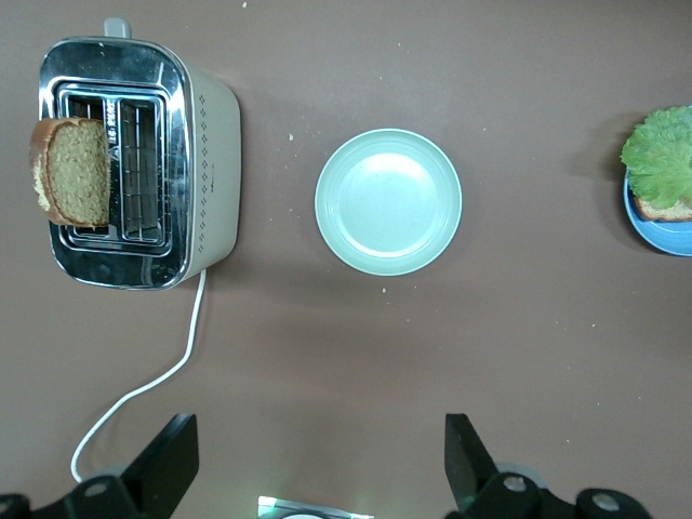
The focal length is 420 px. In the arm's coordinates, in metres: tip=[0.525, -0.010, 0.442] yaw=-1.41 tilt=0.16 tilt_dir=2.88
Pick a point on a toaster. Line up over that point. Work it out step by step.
Toaster: pixel (171, 119)
Going straight down, the gripper lands at: (362, 236)
Offset right in the image ≈ -0.178 m
Offset up in the image ≈ 0.146 m
Image right, in the arm's axes = (cos(yaw), sin(yaw)) = (cos(-1.41), sin(-1.41)) = (0.160, -0.987)
Image up, in the arm's axes = (-sin(yaw), cos(yaw)) = (0.987, 0.160)
Move = offset right · image right + offset up · image up = -0.178 · (0.160, -0.987) + 0.146 · (0.987, 0.160) = (0.116, 0.199) m
Goal = tip + move = (0.525, -0.010) + (0.116, 0.199) = (0.641, 0.189) m
Length of the move = √(0.116² + 0.199²) = 0.230 m
Lined up to begin with (within 0.02 m)? 0.230 ≥ 0.02, so no
